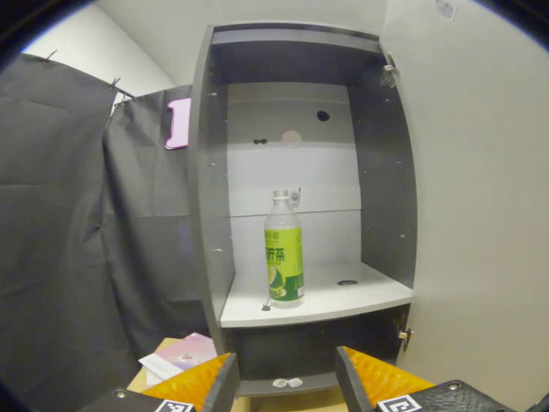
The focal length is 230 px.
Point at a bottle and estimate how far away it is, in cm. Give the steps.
Location: (282, 225)
Edges: (266, 249), (301, 248)
Size in the image = sqrt((301 - 266)^2 + (249 - 248)^2) = 35 px
True size: about 6.0 cm
Distance from the camera = focal length * true size / size in the image = 230 * 6.0 / 35 = 39.4 cm
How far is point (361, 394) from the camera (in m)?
0.08
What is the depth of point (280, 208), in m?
0.39
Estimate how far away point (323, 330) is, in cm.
60.6
